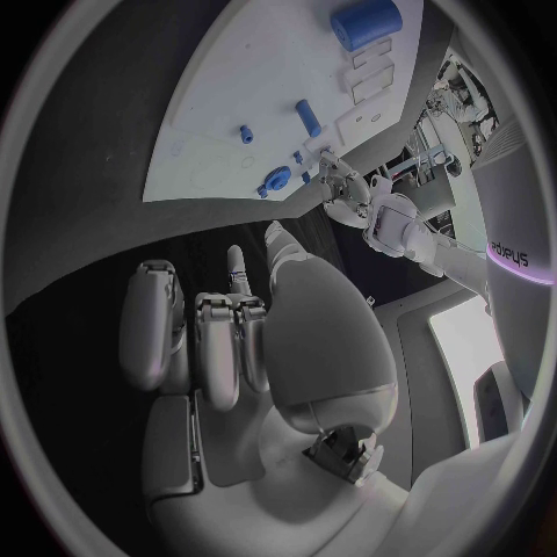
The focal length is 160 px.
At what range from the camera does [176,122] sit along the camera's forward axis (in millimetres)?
92

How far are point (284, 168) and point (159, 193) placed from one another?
0.227 metres

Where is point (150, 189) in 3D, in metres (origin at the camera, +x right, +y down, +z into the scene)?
(-0.161, -0.091, 0.151)

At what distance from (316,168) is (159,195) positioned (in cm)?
35.2

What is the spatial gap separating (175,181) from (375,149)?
21.53 inches

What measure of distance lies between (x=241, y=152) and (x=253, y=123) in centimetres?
5.7

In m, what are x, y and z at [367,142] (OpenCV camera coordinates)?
(0.249, -0.293, 0.316)

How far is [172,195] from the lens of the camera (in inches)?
7.45

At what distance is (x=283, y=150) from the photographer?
231mm

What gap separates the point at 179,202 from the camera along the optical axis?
0.219 metres

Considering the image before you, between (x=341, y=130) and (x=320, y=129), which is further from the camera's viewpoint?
(x=341, y=130)

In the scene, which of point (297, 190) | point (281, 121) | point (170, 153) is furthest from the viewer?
point (297, 190)

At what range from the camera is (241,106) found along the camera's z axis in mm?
113

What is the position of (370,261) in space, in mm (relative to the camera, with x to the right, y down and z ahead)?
(1632, -219, 2354)

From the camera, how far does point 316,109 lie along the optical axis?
0.162 meters

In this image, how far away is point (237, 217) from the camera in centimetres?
41.7

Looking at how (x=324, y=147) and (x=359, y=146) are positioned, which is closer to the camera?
(x=324, y=147)

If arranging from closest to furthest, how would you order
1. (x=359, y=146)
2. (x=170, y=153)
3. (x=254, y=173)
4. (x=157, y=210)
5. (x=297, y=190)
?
(x=170, y=153) < (x=157, y=210) < (x=254, y=173) < (x=359, y=146) < (x=297, y=190)

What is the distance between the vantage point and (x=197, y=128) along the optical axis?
0.110m

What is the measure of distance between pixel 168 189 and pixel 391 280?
294.2 cm

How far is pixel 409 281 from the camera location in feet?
6.782

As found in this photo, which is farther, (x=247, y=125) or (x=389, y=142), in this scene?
(x=389, y=142)

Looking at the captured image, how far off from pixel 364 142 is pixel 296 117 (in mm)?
288
